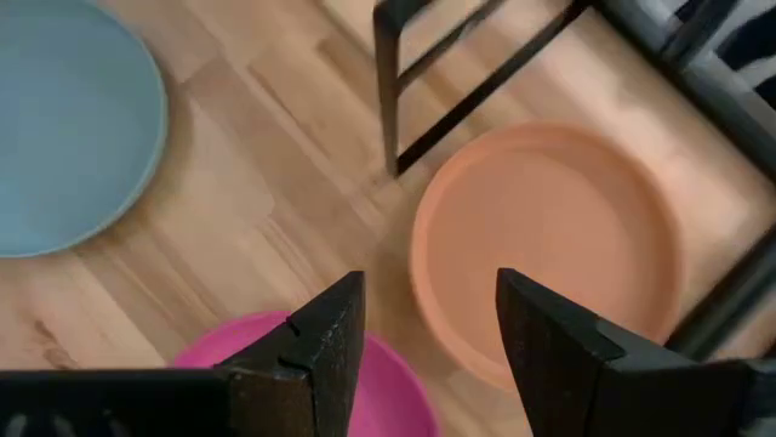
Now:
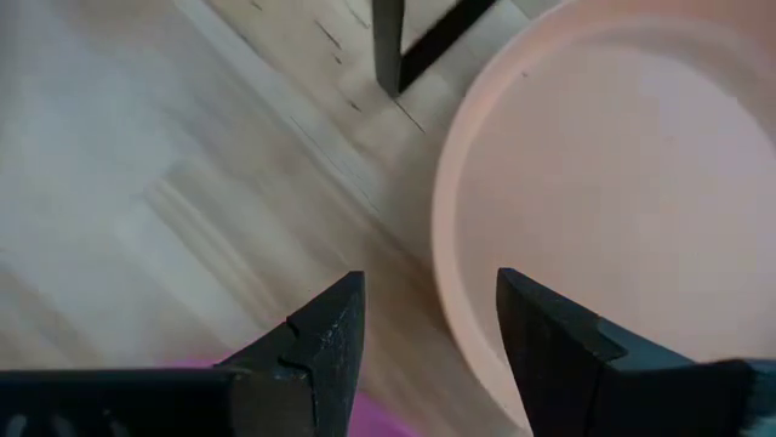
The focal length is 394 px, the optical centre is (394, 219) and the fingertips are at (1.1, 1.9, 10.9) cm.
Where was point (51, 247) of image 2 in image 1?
[206, 250]
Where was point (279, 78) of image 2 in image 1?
[333, 165]
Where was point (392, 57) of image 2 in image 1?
[392, 157]
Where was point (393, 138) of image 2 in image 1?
[393, 201]
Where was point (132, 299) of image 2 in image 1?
[248, 283]
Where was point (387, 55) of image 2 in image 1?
[390, 155]
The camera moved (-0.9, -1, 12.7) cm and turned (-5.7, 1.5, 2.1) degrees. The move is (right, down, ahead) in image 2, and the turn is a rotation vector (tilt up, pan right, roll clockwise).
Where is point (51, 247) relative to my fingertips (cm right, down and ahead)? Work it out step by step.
Same point in image 1: (206, 250)
Lens distortion: small
Corrected for the turn = (206, 250) rotated by (5.7, -1.5, -2.1) degrees = (194, 218)
Shift in x = 194 - 51 = 143 px
Pixels from centre = 194 - 394 = -200 px
Depth = (focal length × move right - pixels from centre × move ahead) / shift = (394 × (-0.9) - (-200) × 12.7) / 143 = (-354.6 - (-2540)) / 143 = 2185.4 / 143 = 15.3 cm
Right of the camera ≈ -13.6 cm
Down from the camera ≈ 1.1 cm
Offset = (right, down, depth) - fingertips = (-13.6, 1.1, 15.3) - (1.1, 1.9, 10.9) = (-14.7, -0.8, 4.4) cm
Between the fingers? no
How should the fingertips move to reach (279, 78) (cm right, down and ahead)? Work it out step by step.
Same point in image 1: (333, 165)
Lens distortion: small
Corrected for the turn = (333, 165) rotated by (5.7, -1.5, -2.1) degrees = (318, 127)
Shift in y = 127 - 78 = 49 px
Pixels from centre = 127 - 219 = -92 px
Depth = (focal length × move down - pixels from centre × move ahead) / shift = (394 × (-1) - (-92) × 12.7) / 49 = (-394 - (-1168.4)) / 49 = 774.4 / 49 = 15.8 cm
Right of the camera = (x - centre x) × depth / focal length = (279 - 394) × 15.8 / 394 = -4.6 cm
Down from the camera = (y - centre y) × depth / focal length = (78 - 219) × 15.8 / 394 = -5.7 cm
Offset = (right, down, depth) - fingertips = (-4.6, -5.7, 15.8) - (1.1, 1.9, 10.9) = (-5.7, -7.6, 4.9) cm
Between the fingers? no
